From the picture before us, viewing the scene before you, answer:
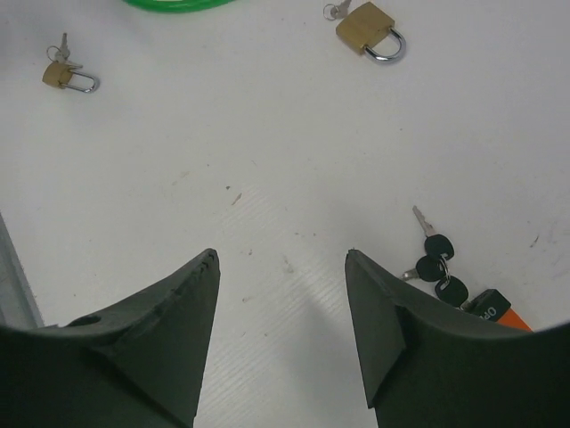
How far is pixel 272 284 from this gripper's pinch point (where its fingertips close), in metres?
0.172

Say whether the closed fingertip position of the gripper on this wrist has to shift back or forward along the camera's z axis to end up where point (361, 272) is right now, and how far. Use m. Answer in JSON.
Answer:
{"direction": "back", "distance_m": 0.029}

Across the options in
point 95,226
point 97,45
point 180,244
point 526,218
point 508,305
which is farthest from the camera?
point 97,45

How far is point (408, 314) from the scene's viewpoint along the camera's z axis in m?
0.080

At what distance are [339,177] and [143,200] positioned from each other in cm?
20.6

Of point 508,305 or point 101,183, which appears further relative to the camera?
point 101,183

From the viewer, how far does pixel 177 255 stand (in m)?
0.341

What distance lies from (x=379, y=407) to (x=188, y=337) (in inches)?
2.29

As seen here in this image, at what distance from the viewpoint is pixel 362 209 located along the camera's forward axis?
1.047 ft

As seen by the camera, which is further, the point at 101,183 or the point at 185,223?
the point at 101,183

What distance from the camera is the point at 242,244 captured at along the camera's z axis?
1.087ft

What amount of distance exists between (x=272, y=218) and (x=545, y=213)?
0.775ft

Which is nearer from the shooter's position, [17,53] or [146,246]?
[146,246]

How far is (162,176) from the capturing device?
14.56 inches

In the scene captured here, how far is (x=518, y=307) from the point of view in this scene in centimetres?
27.3

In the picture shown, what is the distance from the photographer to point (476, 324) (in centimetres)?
7.2

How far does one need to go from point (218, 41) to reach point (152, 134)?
0.444 feet

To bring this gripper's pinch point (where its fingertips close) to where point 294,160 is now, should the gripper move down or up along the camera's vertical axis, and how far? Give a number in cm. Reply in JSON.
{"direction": "up", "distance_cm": 7.3}

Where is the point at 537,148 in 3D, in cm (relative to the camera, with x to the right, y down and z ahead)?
(22.3, -6.0, 30.5)

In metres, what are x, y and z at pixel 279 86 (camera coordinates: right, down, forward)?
(-0.008, -0.140, 0.373)

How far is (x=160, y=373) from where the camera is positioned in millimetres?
79

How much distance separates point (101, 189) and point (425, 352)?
1.289 feet

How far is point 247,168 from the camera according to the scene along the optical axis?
35.3 centimetres

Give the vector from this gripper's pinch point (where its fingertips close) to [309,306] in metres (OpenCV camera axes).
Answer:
(0.022, 0.061, 0.155)

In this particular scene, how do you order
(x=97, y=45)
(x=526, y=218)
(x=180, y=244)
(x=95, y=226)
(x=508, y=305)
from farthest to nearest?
(x=97, y=45), (x=95, y=226), (x=180, y=244), (x=526, y=218), (x=508, y=305)

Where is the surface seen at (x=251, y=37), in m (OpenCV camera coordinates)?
(-0.040, -0.208, 0.399)
